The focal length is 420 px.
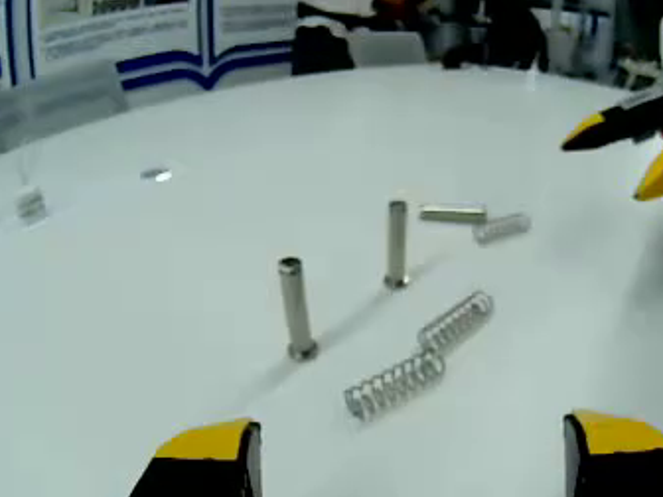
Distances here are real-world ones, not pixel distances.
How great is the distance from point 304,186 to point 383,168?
10.0cm

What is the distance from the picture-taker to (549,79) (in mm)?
1322

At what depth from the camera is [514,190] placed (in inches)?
16.12

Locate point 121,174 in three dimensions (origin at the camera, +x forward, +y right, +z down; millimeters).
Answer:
(519, -293, -96)

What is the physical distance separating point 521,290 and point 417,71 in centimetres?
124.8

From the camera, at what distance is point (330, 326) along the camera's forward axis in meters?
0.249

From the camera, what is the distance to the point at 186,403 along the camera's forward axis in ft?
0.659

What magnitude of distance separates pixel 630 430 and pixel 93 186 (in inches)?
22.84

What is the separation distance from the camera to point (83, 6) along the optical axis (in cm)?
156.0

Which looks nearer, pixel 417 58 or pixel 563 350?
pixel 563 350

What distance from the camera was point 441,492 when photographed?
0.150 metres

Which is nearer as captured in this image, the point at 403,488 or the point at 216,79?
the point at 403,488

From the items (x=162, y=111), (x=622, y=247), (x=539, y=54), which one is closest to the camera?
(x=622, y=247)

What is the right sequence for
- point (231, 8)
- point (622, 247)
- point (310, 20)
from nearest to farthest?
point (622, 247) → point (310, 20) → point (231, 8)

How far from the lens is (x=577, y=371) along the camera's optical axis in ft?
0.640

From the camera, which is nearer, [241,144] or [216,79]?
[241,144]

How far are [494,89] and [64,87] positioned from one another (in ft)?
3.840

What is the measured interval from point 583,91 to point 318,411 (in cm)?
135.1

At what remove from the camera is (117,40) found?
1.774 m

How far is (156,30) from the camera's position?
1900 millimetres

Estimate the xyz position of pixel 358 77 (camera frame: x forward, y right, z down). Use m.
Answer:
(1.171, 0.068, -0.506)

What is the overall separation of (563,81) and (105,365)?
1.595m

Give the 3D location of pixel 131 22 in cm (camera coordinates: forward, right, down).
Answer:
(177.8, -109.9, -113.4)
